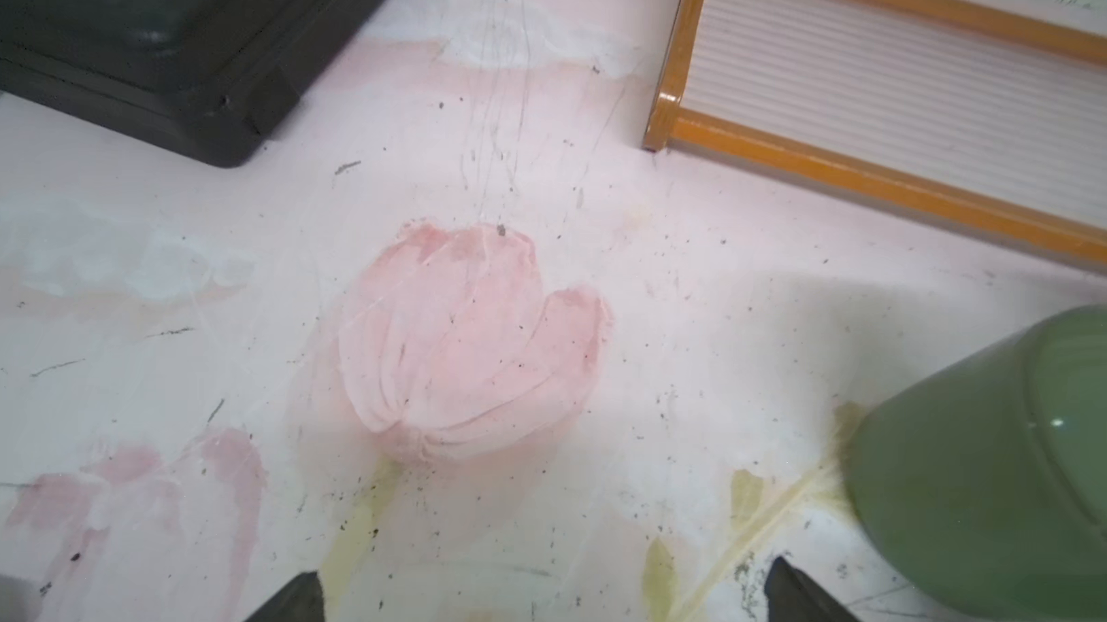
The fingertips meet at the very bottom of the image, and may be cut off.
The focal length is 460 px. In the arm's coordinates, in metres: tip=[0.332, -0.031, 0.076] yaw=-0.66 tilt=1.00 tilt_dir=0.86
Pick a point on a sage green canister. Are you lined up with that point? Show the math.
Sage green canister: at (1031, 471)
Going straight down, the gripper lands at: (533, 609)
Error right in the picture ~ 0.122 m
Error up in the picture ~ 0.026 m
Picture right, in the arm's axes = (cos(yaw), sin(yaw)) = (cos(-0.66), sin(-0.66)) = (0.790, -0.613)
Picture up, in the arm's axes = (-sin(yaw), cos(yaw)) = (0.613, 0.790)
Move = error right * picture right + error up * picture up = 0.122 * (0.790, -0.613) + 0.026 * (0.613, 0.790) = (0.112, -0.054) m
New position = tip + move = (0.332, -0.031) + (0.112, -0.054) = (0.444, -0.085) m
Length of the move = sqrt(0.112**2 + (-0.054)**2) = 0.124 m
Lined up (within 0.02 m)? 0.124 >= 0.02, so no
